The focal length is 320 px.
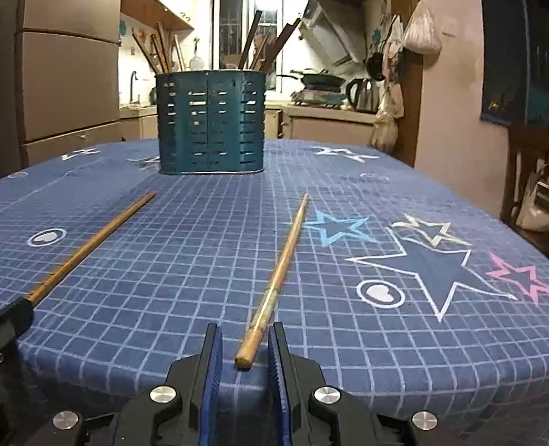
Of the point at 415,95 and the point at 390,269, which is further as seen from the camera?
the point at 415,95

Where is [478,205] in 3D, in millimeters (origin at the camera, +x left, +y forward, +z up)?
(-1094, 1487, 116)

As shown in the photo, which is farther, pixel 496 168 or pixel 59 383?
pixel 496 168

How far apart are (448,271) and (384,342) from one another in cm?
10.0

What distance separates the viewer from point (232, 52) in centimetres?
327.7

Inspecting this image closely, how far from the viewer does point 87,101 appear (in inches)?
38.34

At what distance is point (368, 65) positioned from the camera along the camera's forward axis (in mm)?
1408

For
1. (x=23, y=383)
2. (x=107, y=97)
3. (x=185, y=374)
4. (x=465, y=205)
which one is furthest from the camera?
(x=107, y=97)

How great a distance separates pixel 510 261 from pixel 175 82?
1.397ft

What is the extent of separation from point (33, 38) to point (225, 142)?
31.50 inches

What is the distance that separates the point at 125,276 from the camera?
0.18 meters

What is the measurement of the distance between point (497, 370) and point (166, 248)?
21.2 centimetres

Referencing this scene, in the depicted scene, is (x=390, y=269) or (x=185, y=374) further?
(x=390, y=269)

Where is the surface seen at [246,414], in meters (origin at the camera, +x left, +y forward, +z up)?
(0.009, 0.105, -0.071)

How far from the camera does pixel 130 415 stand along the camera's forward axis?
0.06 meters

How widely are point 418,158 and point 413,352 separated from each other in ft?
4.75

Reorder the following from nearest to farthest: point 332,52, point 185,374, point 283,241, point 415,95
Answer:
point 185,374, point 283,241, point 415,95, point 332,52

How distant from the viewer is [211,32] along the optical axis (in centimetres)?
310.8

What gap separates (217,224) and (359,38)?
2.28 meters

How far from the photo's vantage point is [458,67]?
1.24 meters

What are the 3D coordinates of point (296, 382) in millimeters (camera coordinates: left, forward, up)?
(-7, 85, -45)

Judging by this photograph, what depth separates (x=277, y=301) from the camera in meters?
0.16

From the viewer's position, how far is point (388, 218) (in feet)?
0.96
